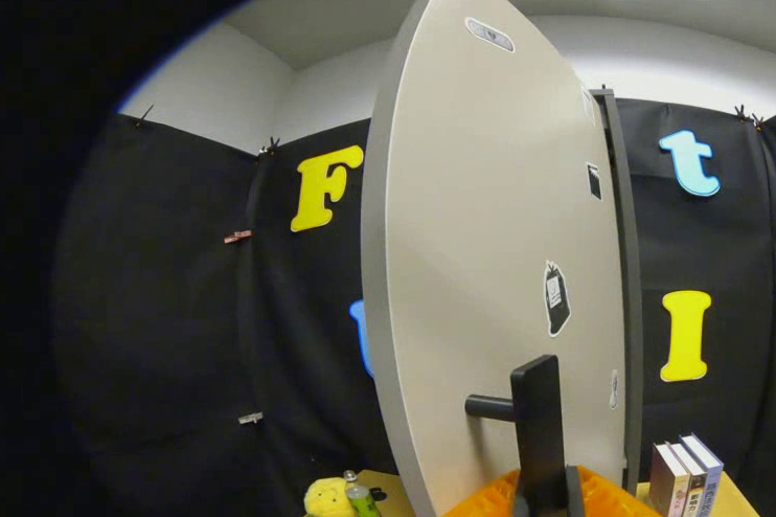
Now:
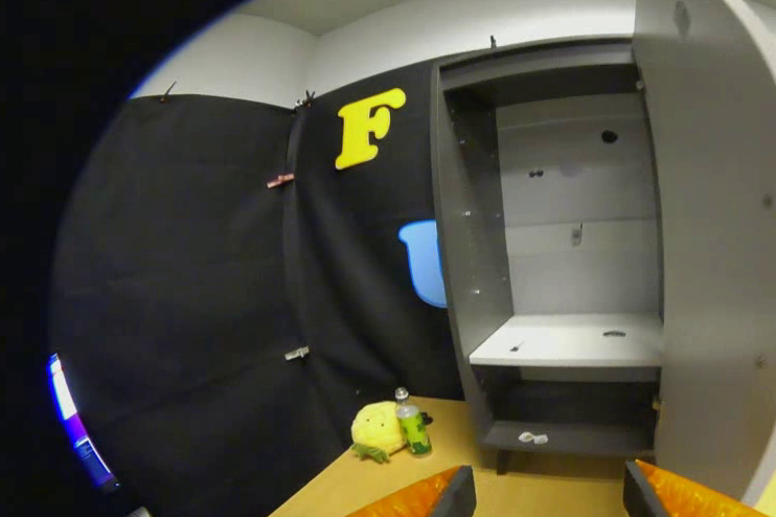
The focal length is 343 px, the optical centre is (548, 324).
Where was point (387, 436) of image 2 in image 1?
[339, 511]
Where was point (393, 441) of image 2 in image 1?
[346, 515]
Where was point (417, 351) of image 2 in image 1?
[367, 426]
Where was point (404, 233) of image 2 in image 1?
[354, 310]
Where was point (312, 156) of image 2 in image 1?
[269, 213]
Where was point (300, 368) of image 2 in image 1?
[254, 433]
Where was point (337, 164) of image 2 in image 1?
[292, 226]
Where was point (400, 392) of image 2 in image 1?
[348, 474]
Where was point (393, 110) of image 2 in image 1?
[350, 170]
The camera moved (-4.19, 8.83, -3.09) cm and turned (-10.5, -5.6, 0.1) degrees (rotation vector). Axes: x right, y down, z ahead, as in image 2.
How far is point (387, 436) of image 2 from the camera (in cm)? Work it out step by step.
Match in image 1: (339, 511)
Lens distortion: too large to triangulate
Estimated depth ≈ 74.7 cm
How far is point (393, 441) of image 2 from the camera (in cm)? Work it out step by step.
Match in image 1: (346, 515)
Lens distortion: too large to triangulate
Estimated depth ≈ 75.7 cm
